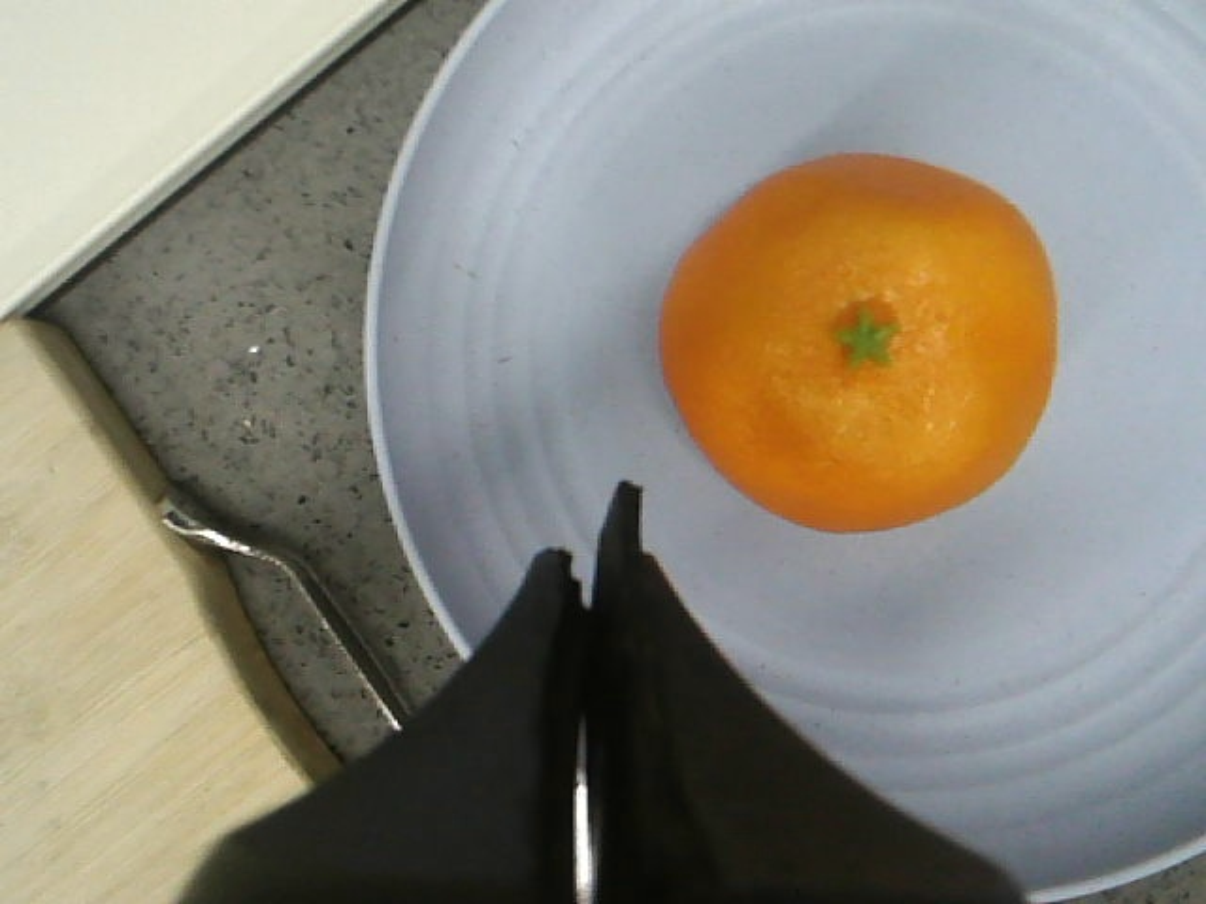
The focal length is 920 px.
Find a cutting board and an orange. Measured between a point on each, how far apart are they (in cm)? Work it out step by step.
Cutting board: at (153, 729), depth ≈ 21.5 cm
Orange: at (860, 319), depth ≈ 16.0 cm
Gap across the image ≈ 17.3 cm
Depth gap = 21.5 − 16.0 = 5.5 cm
Total distance = √(gap across the image² + depth gap²) = √(17.3² + 5.5²) = 18.2 cm
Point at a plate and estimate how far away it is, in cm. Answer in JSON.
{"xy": [994, 658], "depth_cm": 21.0}
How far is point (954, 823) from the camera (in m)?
0.20
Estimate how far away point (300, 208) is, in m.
0.24
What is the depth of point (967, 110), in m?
0.22
